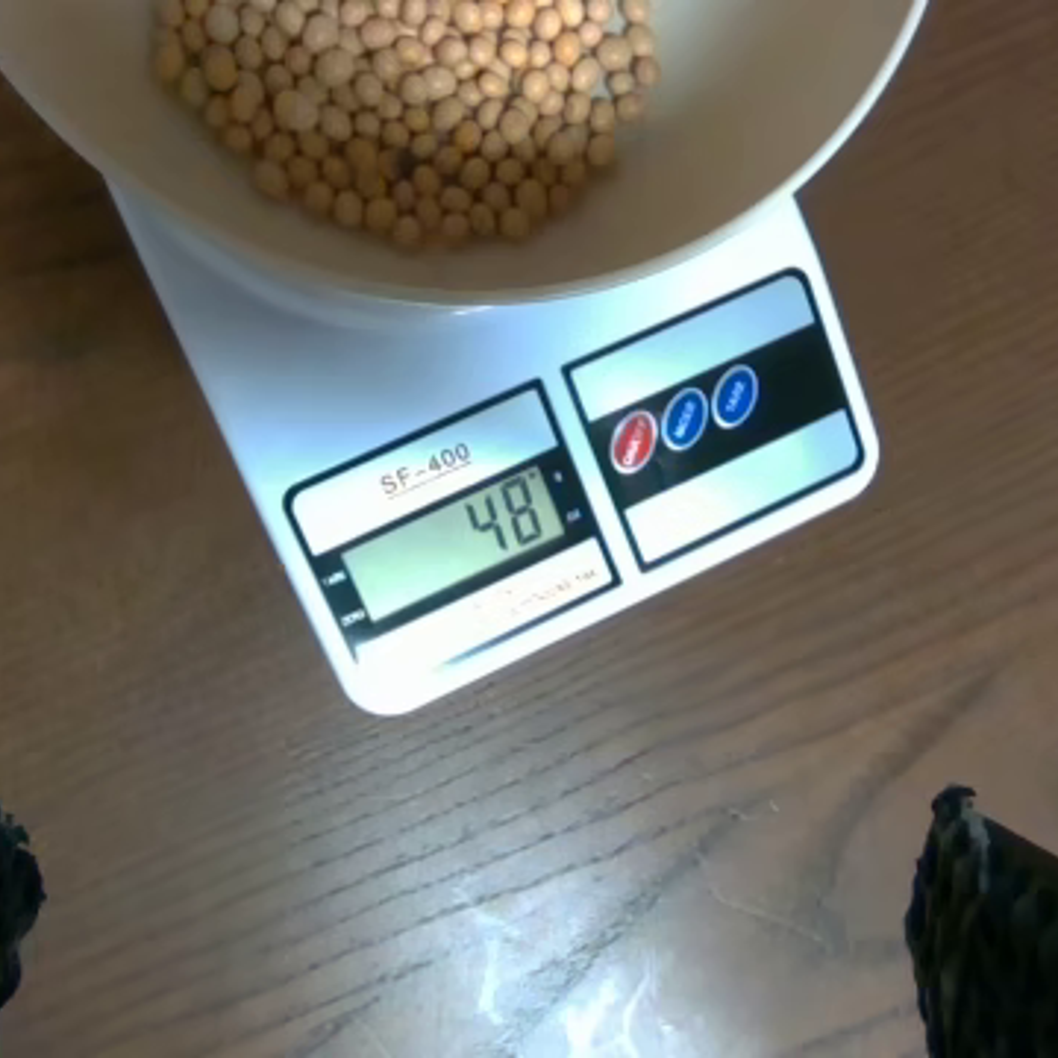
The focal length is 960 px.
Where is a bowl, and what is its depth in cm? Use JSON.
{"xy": [777, 63], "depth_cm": 18.3}
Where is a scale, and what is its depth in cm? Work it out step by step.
Pixel: (515, 459)
Opposite edges: (235, 464), (794, 208)
Size in the image = √((794 − 235)² + (464 − 208)²) = 615 px
Real size ≈ 15.0 cm
Distance from the camera = focal length × real size / size in the image = 960 × 15.0 / 615 = 23.4 cm
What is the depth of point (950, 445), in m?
0.270
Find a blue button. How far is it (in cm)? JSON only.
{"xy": [739, 392], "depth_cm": 24.0}
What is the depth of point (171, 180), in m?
0.170
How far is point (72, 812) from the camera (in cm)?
23.7
